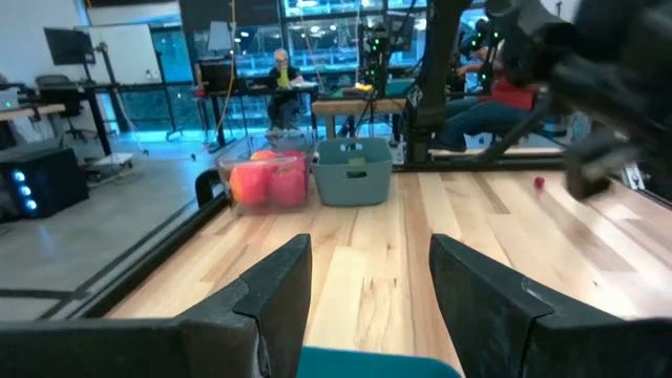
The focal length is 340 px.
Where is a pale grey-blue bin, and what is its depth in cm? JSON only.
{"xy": [343, 190], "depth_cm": 57.7}
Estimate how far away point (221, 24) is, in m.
4.403
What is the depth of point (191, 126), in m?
4.844
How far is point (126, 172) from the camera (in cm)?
389.8
